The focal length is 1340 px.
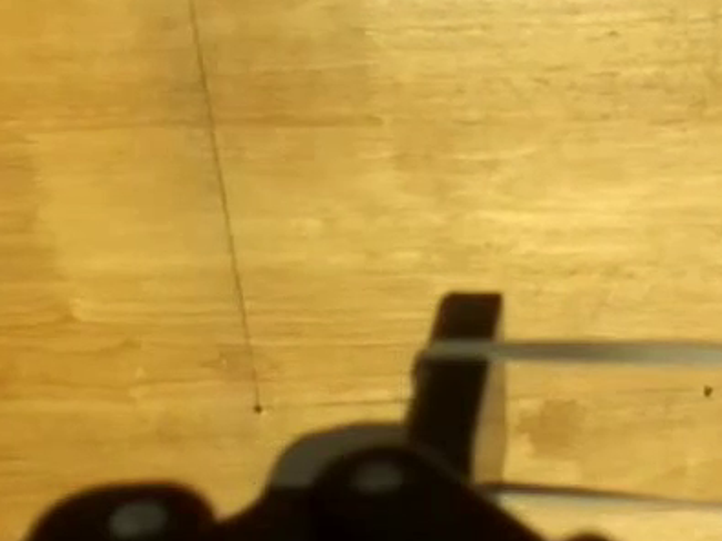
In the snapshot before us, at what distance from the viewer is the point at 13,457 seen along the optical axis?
0.723 meters

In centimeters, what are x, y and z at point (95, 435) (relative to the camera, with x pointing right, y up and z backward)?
(-12.7, -8.0, -71.0)

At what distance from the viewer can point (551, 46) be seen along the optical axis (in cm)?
56.9

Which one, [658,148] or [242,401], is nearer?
[658,148]

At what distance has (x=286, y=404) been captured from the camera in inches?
27.15

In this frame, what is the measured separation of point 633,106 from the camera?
581mm

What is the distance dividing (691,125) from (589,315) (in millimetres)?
113

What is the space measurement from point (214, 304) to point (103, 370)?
0.068 meters

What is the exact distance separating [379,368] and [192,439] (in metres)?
0.104

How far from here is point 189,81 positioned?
597 mm

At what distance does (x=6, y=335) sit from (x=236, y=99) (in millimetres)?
172

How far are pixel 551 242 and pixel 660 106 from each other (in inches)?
3.37

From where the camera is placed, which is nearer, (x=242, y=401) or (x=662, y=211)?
(x=662, y=211)

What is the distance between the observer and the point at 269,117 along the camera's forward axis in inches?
23.75

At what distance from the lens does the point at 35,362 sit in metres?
0.689

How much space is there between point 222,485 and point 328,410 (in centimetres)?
7.3

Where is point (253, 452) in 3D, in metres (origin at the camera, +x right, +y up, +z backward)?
(-0.051, -0.091, -0.707)

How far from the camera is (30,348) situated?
2.243 feet

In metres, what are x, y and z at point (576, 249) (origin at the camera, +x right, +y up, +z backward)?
(0.101, 0.009, -0.625)

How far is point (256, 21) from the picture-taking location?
1.895 ft
